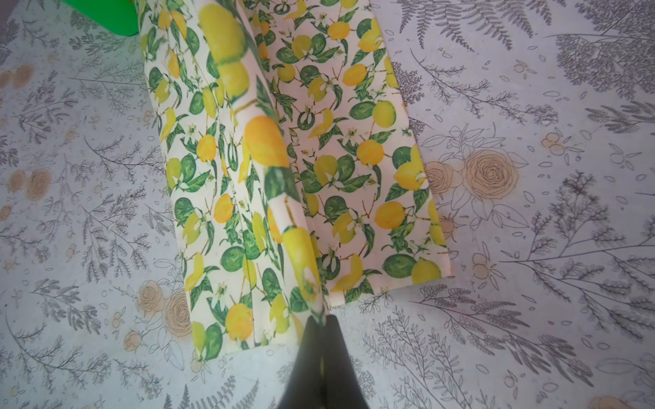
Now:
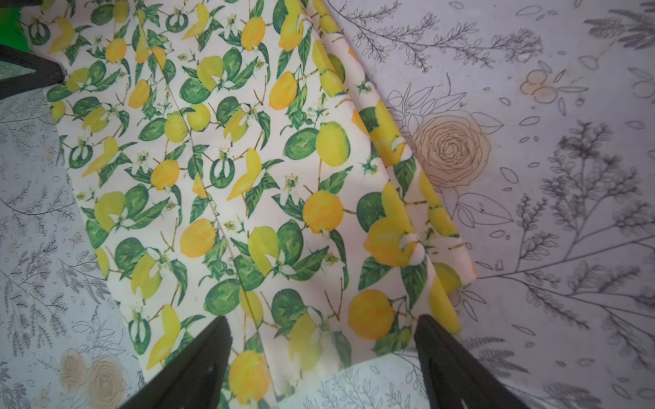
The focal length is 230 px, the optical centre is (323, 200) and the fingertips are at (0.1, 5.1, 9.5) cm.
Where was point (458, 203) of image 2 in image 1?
[493, 210]
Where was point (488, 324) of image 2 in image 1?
[505, 292]
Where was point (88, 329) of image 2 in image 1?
[170, 266]
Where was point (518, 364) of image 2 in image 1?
[523, 321]
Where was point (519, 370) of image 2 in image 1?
[523, 325]
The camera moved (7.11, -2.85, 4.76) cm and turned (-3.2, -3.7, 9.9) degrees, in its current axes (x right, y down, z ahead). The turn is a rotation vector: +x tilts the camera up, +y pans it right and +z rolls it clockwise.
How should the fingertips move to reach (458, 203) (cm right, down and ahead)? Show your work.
In image 1: (493, 210)
Lens distortion: small
Corrected for the turn = (493, 210) rotated by (3.2, 3.7, -9.9) degrees = (516, 165)
Parallax in x = 516 - 458 = 58 px
Pixels from centre = 516 - 323 = 193 px
Depth = (focal length * move right - pixels from centre * move ahead) / parallax = (230 * 7.11 - 193 * 4.76) / 58 = (1635.3 - 918.68) / 58 = 716.62 / 58 = 12.4 cm
Right of the camera = (x - centre x) * depth / focal length = (458 - 323) * 12.4 / 230 = 7.3 cm
Down from the camera = (y - centre y) * depth / focal length = (203 - 200) * 12.4 / 230 = 0.2 cm
From the fingertips = (right, down, depth) - fingertips = (7.3, 0.2, 12.4) - (0.1, 5.1, 9.5) = (7.2, -4.9, 2.9) cm
Would closing now pinch that exact spot? no
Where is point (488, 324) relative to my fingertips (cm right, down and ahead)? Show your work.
In image 1: (505, 292)
Lens distortion: small
Corrected for the turn = (505, 292) rotated by (3.2, 3.7, -9.9) degrees = (540, 247)
Parallax in y = 247 - 324 = -77 px
Pixels from centre = 247 - 200 = 47 px
Depth = (focal length * move down - pixels from centre * move ahead) / parallax = (230 * (-2.85) - 47 * 4.76) / (-77) = (-655.5 - 223.72) / (-77) = -879.22 / (-77) = 11.4 cm
Right of the camera ≈ 8.2 cm
Down from the camera ≈ 5.7 cm
From the fingertips = (right, down, depth) - fingertips = (8.2, 5.7, 11.4) - (0.1, 5.1, 9.5) = (8.1, 0.6, 1.9) cm
Would closing now pinch that exact spot? no
